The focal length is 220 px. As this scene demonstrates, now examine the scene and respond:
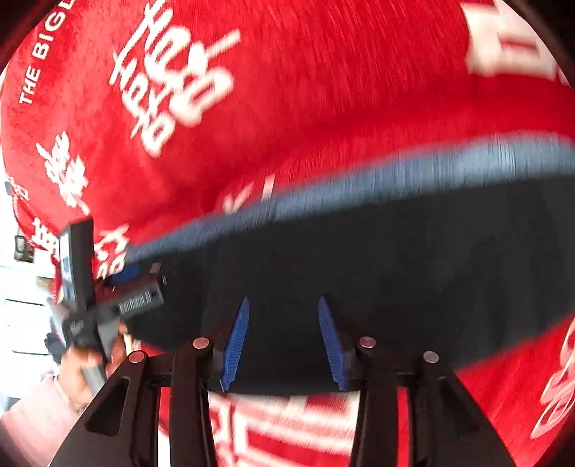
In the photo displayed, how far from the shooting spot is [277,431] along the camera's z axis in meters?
0.173

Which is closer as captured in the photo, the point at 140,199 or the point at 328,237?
the point at 328,237

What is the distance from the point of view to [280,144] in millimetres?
205

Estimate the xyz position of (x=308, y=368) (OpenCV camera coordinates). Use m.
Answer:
(0.024, 0.111, 0.176)

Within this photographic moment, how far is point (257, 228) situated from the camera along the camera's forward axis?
0.249 m

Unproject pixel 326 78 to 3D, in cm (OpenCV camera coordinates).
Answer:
(3.4, -12.3, 12.7)

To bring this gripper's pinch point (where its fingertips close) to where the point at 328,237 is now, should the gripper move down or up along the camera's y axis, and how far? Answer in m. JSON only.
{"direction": "up", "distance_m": 0.044}

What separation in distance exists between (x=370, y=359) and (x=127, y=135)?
0.325 m

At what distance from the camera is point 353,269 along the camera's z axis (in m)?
0.180

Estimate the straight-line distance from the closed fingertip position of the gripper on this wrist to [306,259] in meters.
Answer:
0.085

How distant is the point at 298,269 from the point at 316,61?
0.180m

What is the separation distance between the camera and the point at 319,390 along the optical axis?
16.5 centimetres

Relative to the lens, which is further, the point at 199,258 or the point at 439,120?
the point at 199,258

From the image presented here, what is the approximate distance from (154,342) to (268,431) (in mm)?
246

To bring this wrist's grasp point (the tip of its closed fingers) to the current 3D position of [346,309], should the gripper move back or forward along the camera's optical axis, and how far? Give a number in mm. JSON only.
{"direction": "forward", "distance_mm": 44}

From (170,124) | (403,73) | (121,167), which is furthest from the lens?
(121,167)

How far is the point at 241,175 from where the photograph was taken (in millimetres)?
258

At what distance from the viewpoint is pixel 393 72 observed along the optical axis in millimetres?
111

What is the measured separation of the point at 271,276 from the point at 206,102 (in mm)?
181

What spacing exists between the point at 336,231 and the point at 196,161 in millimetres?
170

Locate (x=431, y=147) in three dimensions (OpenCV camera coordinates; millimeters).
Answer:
(144, -94, 161)

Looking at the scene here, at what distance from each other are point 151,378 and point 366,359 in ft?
0.271

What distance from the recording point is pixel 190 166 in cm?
23.4

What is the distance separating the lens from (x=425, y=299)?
0.138 meters

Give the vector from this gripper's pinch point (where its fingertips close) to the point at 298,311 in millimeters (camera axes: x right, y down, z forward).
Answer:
(15, 25, 68)

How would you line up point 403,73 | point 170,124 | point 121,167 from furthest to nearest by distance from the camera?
point 121,167
point 170,124
point 403,73

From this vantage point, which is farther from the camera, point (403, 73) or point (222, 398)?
point (222, 398)
